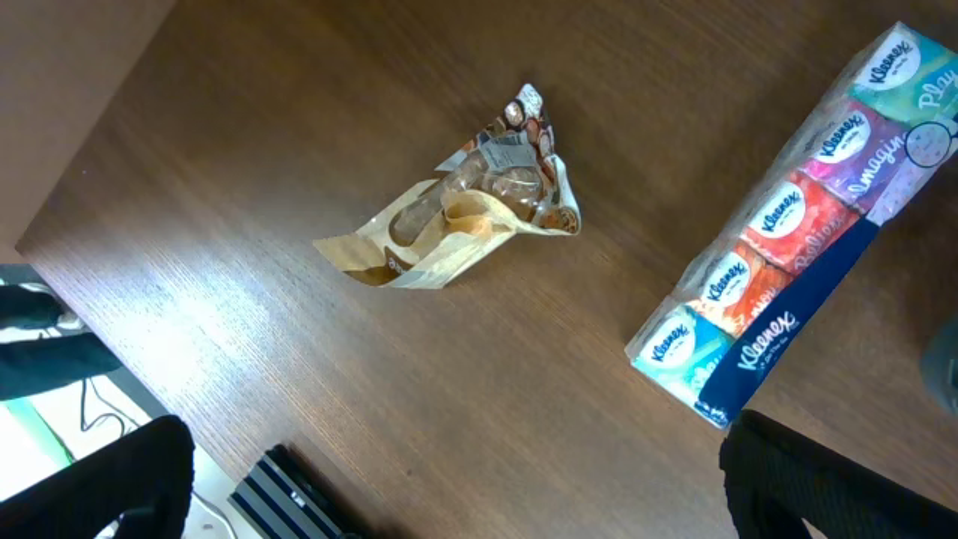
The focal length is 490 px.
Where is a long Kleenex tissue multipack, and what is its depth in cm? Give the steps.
Location: (870, 147)
Edges: (760, 183), (856, 259)
Apparent size = √((856 − 760)² + (259 − 183)²) = 122 px
True size ≈ 7.3 cm
Depth = focal length × true size ÷ apparent size = 490 × 7.3 ÷ 122 = 29.3 cm
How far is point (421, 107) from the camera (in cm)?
41.5
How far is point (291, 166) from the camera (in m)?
0.439
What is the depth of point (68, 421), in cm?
154.3
